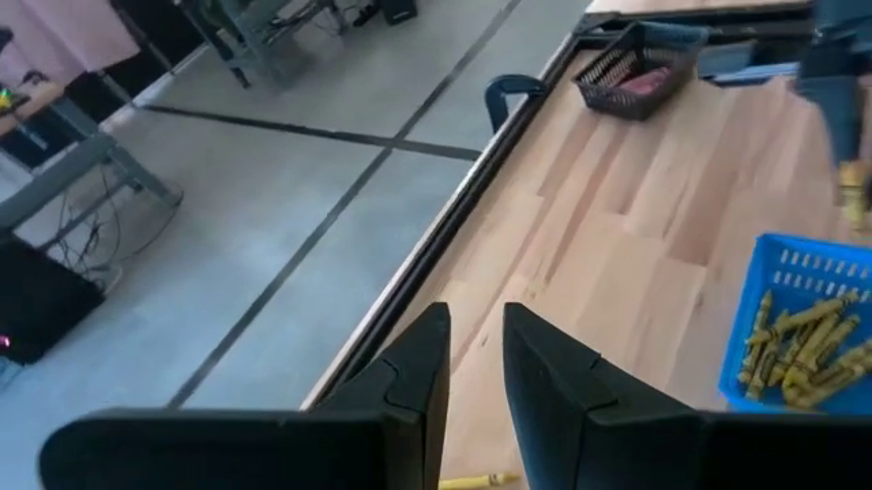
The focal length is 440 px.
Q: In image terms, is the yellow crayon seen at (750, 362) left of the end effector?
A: No.
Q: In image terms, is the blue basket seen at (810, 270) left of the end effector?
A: No.
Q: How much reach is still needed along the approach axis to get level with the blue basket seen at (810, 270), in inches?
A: 9
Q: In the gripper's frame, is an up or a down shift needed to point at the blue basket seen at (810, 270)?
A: down
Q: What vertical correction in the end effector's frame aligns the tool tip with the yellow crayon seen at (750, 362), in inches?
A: 6 down
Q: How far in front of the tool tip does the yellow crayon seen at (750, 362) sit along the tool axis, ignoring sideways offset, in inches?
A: 8
